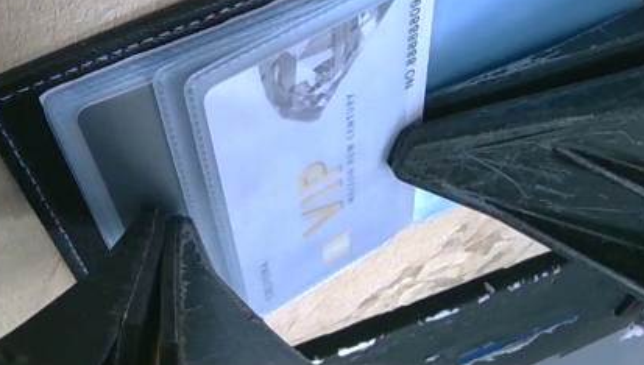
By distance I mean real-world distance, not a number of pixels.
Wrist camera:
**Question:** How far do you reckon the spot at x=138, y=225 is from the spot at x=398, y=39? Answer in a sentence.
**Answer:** The spot at x=138, y=225 and the spot at x=398, y=39 sit about 66mm from each other.

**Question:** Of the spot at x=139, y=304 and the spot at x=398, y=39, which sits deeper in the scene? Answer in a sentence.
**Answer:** As for the spot at x=139, y=304 and the spot at x=398, y=39, the farther away is the spot at x=398, y=39.

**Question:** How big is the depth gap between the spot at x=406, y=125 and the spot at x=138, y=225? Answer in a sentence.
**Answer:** Along the optical axis, the spot at x=406, y=125 lies beyond the spot at x=138, y=225 by 39mm.

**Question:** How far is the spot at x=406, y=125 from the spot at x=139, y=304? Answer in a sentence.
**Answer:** The 3D distance between the spot at x=406, y=125 and the spot at x=139, y=304 comes to 94mm.

